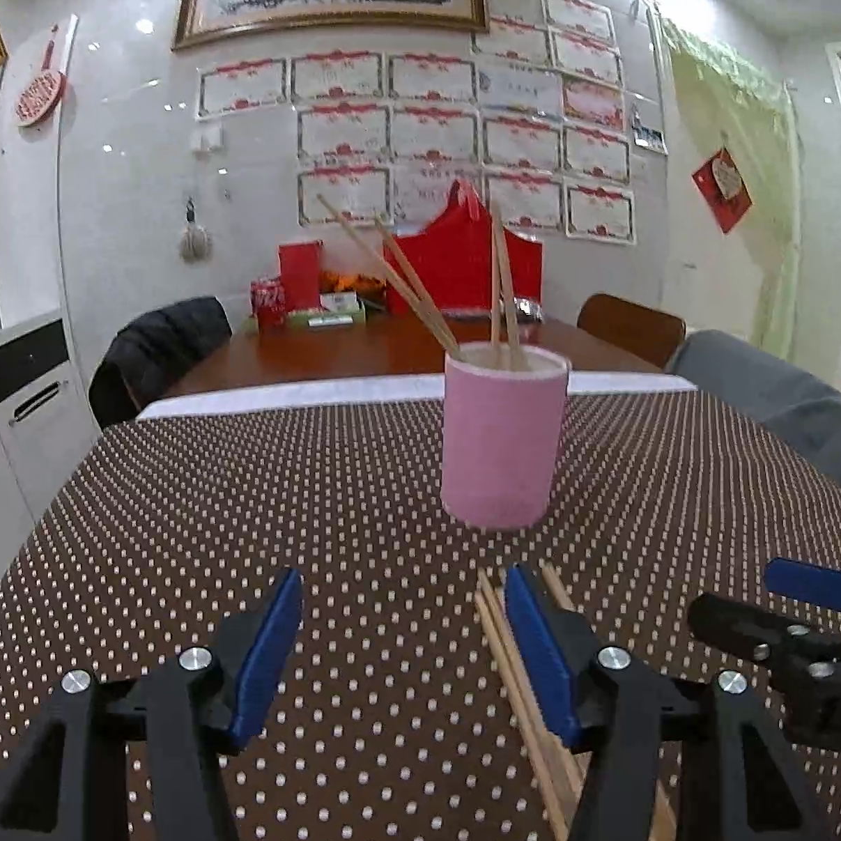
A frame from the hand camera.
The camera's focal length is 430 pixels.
To end up at the red can at (267, 294), should the pink cup at (503, 419) be nudged left or right? left
Left or right: which way does the red can at (267, 294) travel to reach the grey cushion at (763, 384) in this shot? right
Is the red bag at (449, 253) at a smaller or larger distance from the camera than the pink cup at (503, 419)? Say closer or farther. farther
in this photo, which way does the red bag at (449, 253) have to slide to end up at the red can at (267, 294): right or left? left
Does the pink cup at (503, 419) span less than 200 millimeters in width? Yes or no? Yes.
